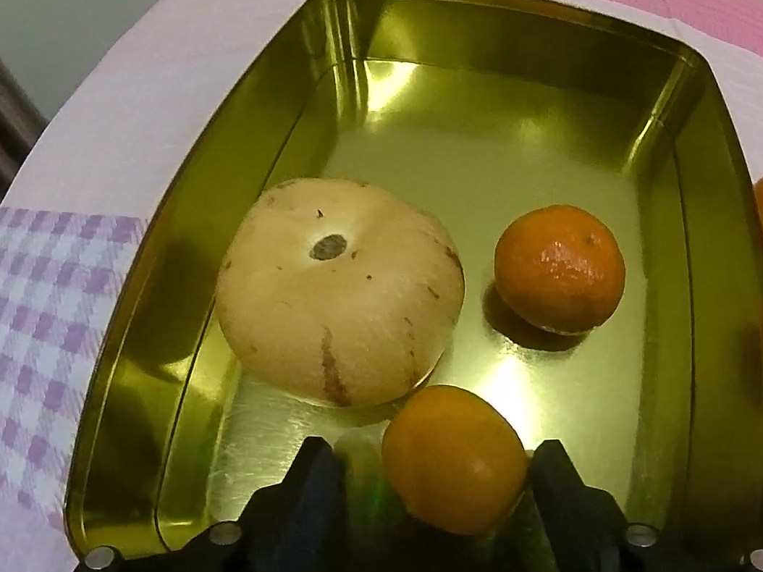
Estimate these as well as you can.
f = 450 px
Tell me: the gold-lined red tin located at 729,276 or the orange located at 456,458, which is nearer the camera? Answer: the orange
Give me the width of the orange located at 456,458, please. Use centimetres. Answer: approx. 3.8 cm
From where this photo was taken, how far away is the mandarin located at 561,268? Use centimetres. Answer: approx. 11.8 cm
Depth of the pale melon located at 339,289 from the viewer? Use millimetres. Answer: approx. 96 mm
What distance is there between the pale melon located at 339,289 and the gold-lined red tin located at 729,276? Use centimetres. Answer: approx. 12.2 cm
